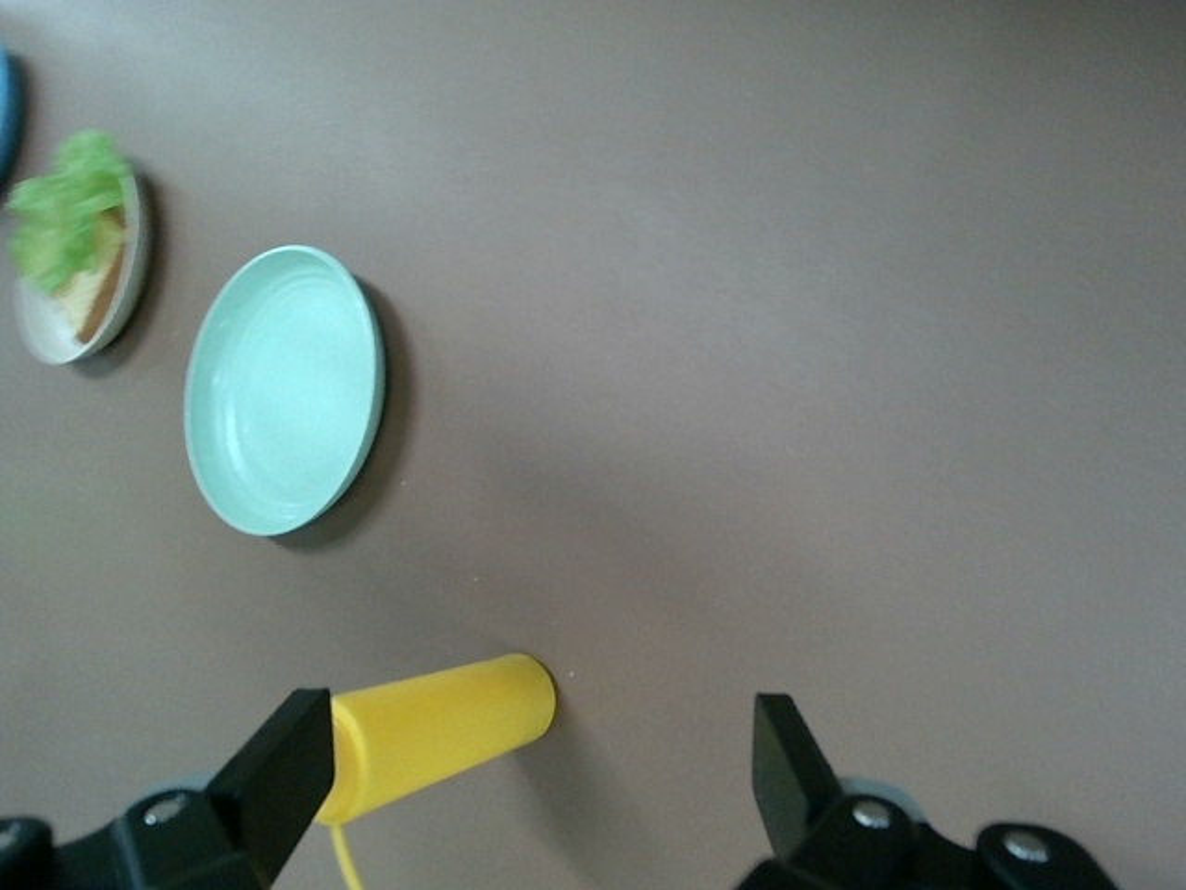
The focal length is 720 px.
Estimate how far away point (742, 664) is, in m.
0.334
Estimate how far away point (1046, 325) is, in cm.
28.7
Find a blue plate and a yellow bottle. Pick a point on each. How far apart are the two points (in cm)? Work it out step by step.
Blue plate: pixel (286, 362), depth ≈ 51.3 cm
Yellow bottle: pixel (410, 733), depth ≈ 28.9 cm
Offset across the image ≈ 23.1 cm
Depth offset = 51.3 - 28.9 = 22.4 cm
Total distance = √(offset across the image² + depth offset²) = √(23.1² + 22.4²) = 32.2 cm
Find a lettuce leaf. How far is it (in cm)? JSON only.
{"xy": [56, 241], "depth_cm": 63.6}
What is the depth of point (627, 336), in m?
0.383
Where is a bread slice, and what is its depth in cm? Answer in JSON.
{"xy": [84, 297], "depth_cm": 63.7}
